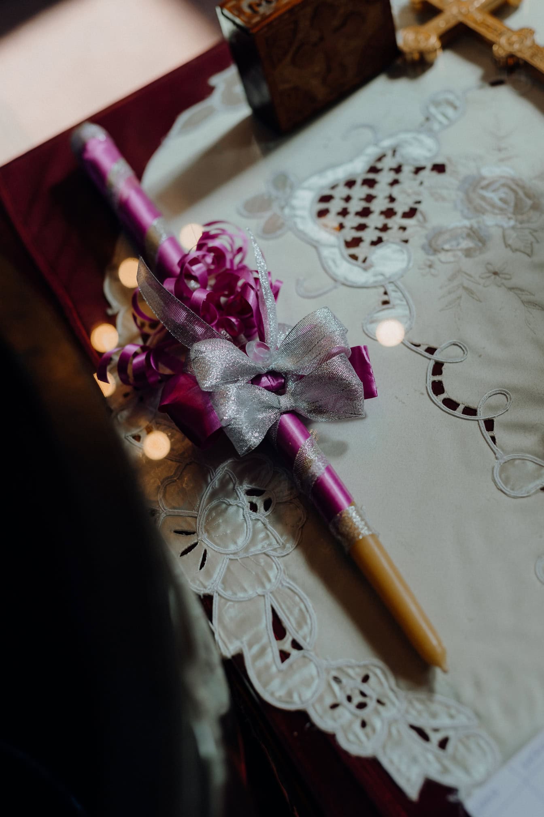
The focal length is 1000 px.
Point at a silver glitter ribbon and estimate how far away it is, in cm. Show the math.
Position in the image: (288, 359)
Edges: (138, 285), (363, 406)
Span in pixels = sqrt((363 - 138)^2 + (406 - 285)^2) = 255 px
Physical span: about 11.0 cm
Depth = focal length * physical span / span in pixels = 1000 * 11.0 / 255 = 43.1 cm
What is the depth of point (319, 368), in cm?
42.7
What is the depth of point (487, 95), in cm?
53.7
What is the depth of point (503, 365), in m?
0.44
